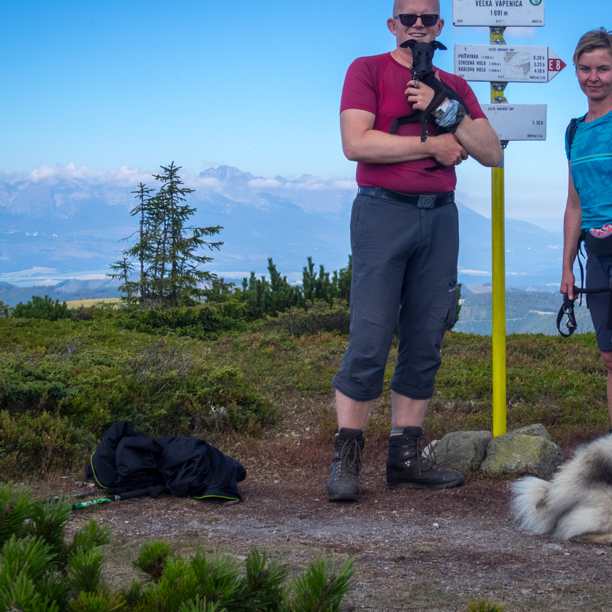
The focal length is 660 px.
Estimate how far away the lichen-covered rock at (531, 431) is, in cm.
531.6
